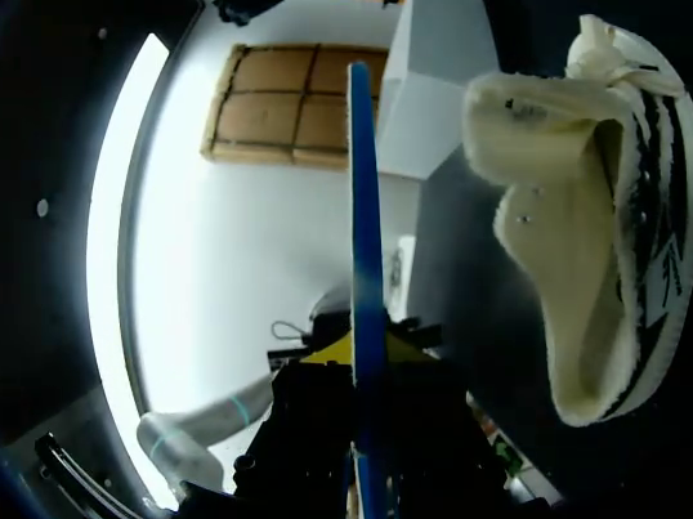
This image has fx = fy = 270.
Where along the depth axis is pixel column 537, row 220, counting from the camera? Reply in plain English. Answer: About 0.12 m from the camera.
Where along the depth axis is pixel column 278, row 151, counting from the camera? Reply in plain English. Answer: About 1.37 m from the camera.
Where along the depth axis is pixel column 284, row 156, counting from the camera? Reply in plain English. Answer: About 1.38 m from the camera.
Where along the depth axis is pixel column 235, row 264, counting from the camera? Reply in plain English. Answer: About 1.53 m from the camera.
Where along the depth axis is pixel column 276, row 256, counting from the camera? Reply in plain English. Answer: About 1.52 m from the camera.
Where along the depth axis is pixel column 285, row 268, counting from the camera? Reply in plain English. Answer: About 1.52 m from the camera.
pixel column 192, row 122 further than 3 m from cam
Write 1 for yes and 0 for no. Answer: 0
